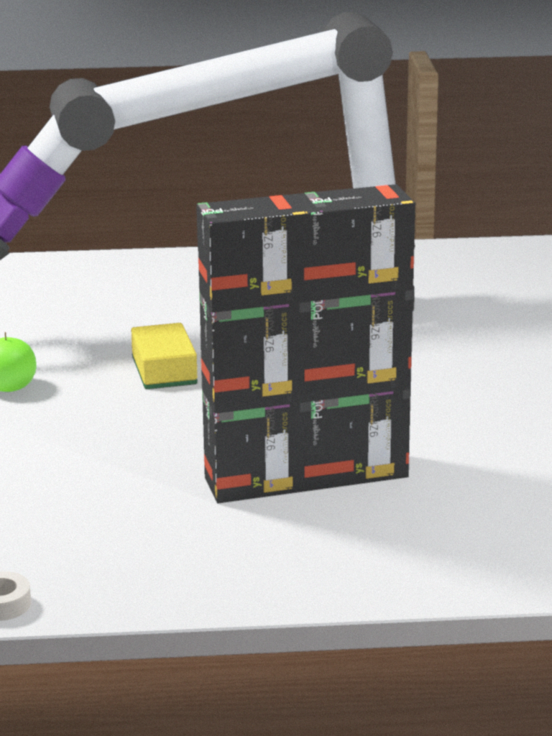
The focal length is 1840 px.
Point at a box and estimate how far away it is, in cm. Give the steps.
Location: (305, 340)
Edges: (305, 193), (314, 490)
Size in pixels = sqrt((314 - 305)^2 + (490 - 193)^2) = 297 px
Actual size ≈ 30.9 cm
Distance = focal length * actual size / size in pixels = 1840 * 30.9 / 297 = 191.4 cm
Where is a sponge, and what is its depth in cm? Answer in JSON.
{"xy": [164, 356], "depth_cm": 210.3}
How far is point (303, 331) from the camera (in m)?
1.813
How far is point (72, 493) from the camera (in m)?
1.892
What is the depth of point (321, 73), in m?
2.151
